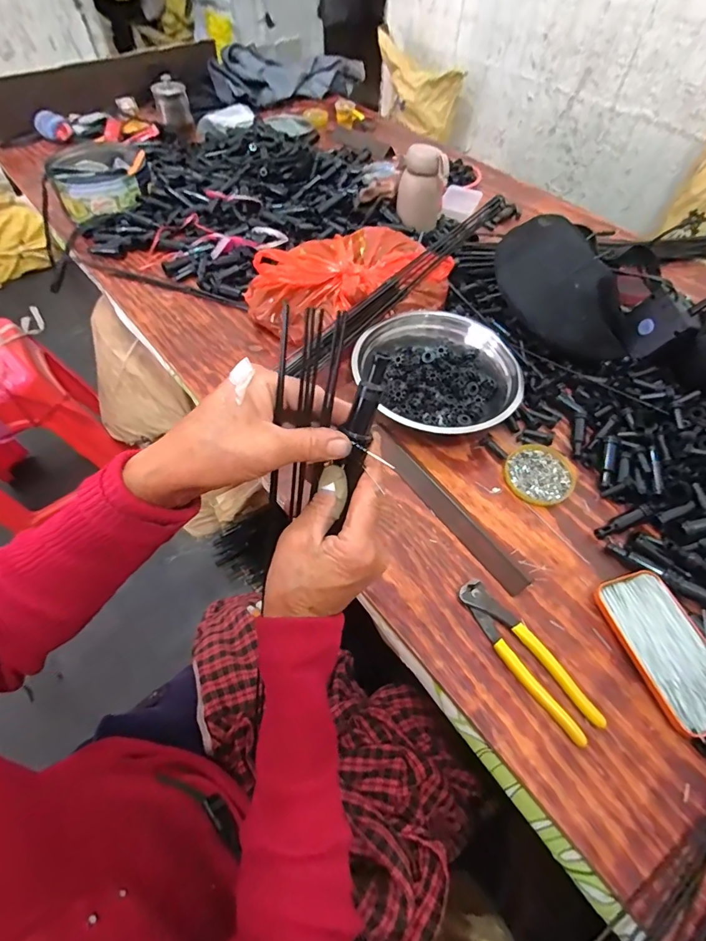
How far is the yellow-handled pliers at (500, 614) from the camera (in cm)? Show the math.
Opposite edges: (471, 580), (600, 729)
Physical size across the view ≈ 19.4 cm
Size in the image = √((600 − 471)² + (729 − 580)²) = 197 px
Focal length ≈ 440 px
Depth = focal length × physical size ÷ size in the image = 440 × 19.4 ÷ 197 = 43.3 cm
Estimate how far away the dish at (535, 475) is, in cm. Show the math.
Opposite edges: (503, 475), (576, 475)
Physical size across the view ≈ 9.3 cm
Size in the image = 576 − 503 = 73 px
Depth = focal length × physical size ÷ size in the image = 440 × 9.3 ÷ 73 = 56.1 cm
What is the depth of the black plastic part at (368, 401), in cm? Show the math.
Opposite edges: (377, 354), (353, 443)
Physical size across the view ≈ 6.5 cm
Size in the image = √((377 − 353)² + (443 − 354)²) = 92 px
Depth = focal length × physical size ÷ size in the image = 440 × 6.5 ÷ 92 = 31.1 cm
